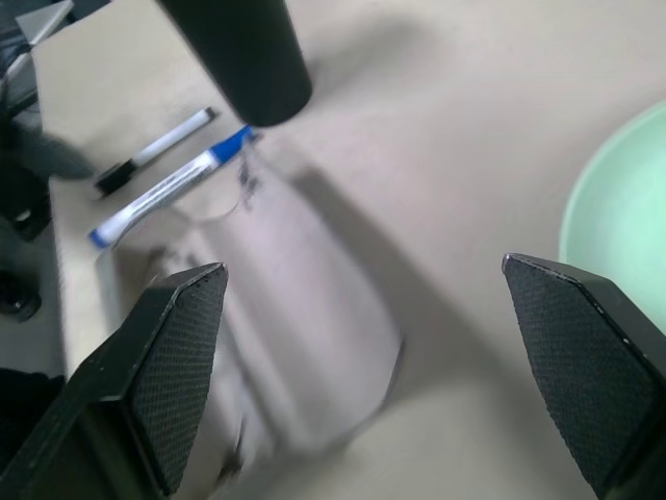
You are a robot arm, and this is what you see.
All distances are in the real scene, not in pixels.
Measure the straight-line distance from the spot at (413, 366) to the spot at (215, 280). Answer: 10.0 centimeters
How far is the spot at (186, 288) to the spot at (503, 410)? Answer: 12.2 centimeters
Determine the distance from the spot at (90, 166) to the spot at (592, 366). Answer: 27.5 centimeters
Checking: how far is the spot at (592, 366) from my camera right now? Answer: 6.9 centimeters
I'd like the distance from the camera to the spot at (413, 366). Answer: 16.5 centimeters
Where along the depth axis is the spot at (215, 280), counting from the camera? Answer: 9.5 centimeters
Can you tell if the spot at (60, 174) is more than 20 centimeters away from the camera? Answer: Yes
